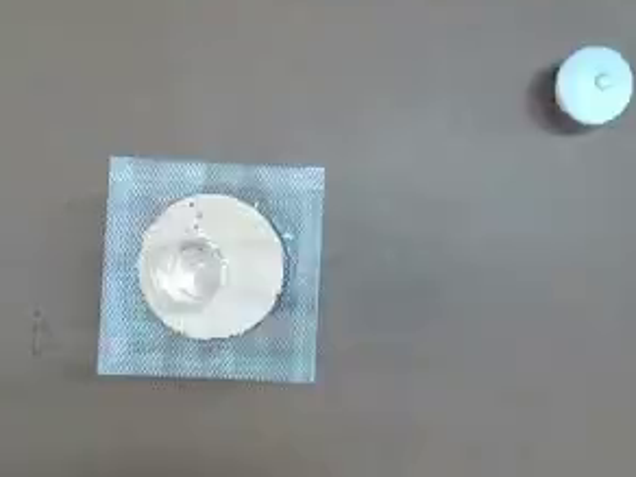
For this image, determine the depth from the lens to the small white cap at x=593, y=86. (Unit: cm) 56.5 cm.
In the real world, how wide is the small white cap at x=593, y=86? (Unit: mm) 51 mm.
